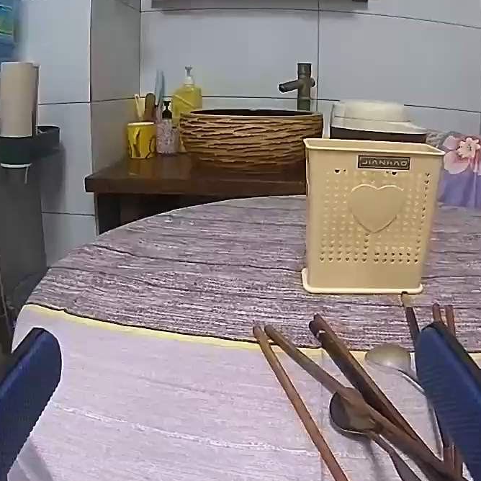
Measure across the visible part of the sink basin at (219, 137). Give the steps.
Physical size ~ 13.5 cm
Edges: (252, 109), (252, 166)
Size in the image = 166 - 109 = 57 px
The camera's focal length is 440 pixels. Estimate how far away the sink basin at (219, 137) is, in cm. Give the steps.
Depth = focal length * physical size / size in the image = 440 * 13.5 / 57 = 104.2 cm
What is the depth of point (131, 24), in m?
1.288
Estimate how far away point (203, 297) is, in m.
0.441
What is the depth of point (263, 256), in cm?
55.1
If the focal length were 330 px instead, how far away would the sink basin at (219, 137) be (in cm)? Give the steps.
Depth = focal length * physical size / size in the image = 330 * 13.5 / 57 = 78.2 cm
